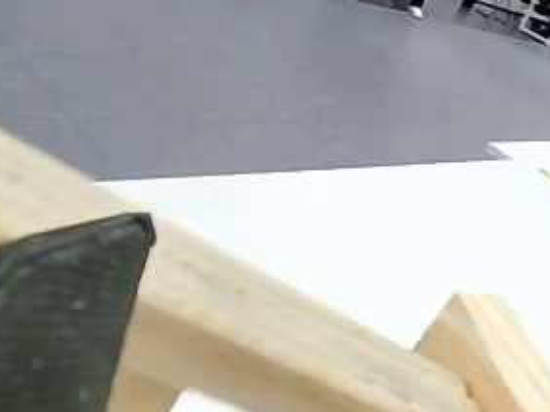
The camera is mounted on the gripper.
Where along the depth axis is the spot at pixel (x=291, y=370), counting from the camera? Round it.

13 centimetres

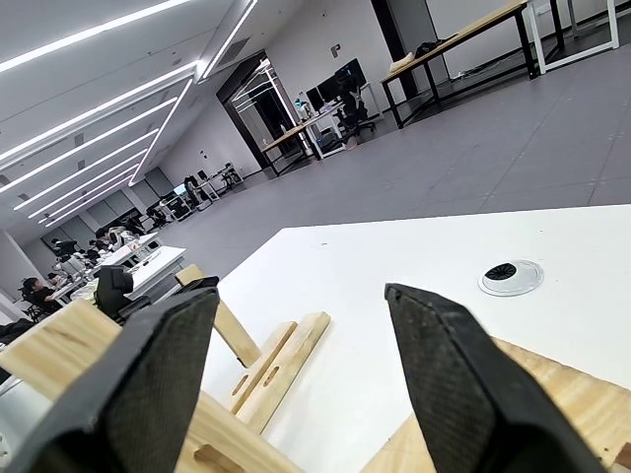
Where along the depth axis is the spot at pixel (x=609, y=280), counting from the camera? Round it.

26 centimetres

